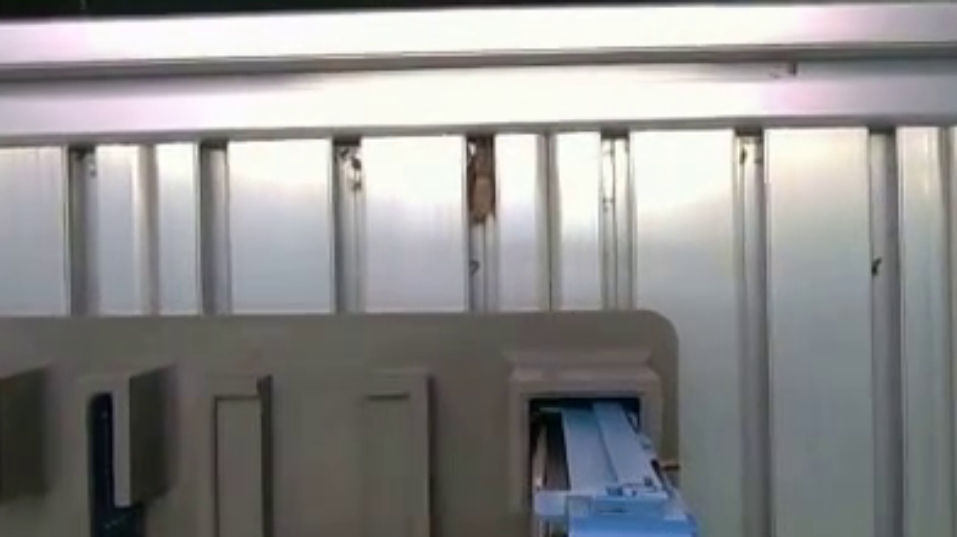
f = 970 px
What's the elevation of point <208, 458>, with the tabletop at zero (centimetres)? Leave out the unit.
1.8
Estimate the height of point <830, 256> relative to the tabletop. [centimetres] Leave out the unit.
0.0
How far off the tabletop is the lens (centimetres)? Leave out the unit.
28.9
